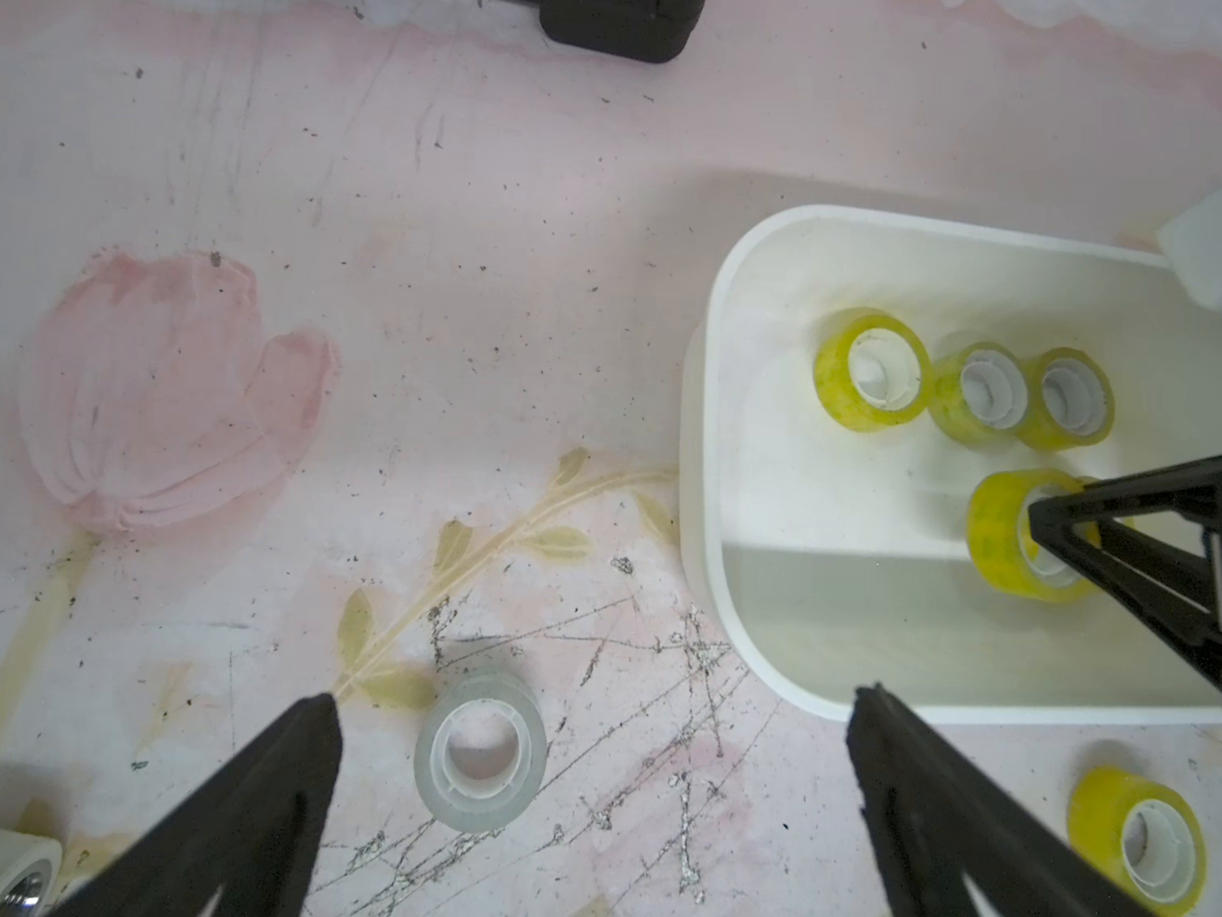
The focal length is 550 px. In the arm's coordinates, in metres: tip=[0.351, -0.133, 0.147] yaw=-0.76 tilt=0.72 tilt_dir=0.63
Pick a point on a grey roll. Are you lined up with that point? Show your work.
Grey roll: at (480, 752)
Spot straight below the gripper: (544, 633)
Error right in the image ≈ -0.023 m
Error up in the image ≈ -0.040 m
Image right, in the arm's axes = (cos(yaw), sin(yaw)) = (cos(-0.76), sin(-0.76)) = (0.725, -0.689)
Image up, in the arm's axes = (-sin(yaw), cos(yaw)) = (0.689, 0.725)
Move = error right × image right + error up × image up = -0.023 × (0.725, -0.689) + (-0.040) × (0.689, 0.725) = (-0.044, -0.013) m
New position = tip + move = (0.351, -0.133) + (-0.044, -0.013) = (0.307, -0.146) m
Distance to move = √((-0.044)² + (-0.013)²) = 0.046 m
Lined up (within 0.02 m)? 0.046 ≥ 0.02, so no
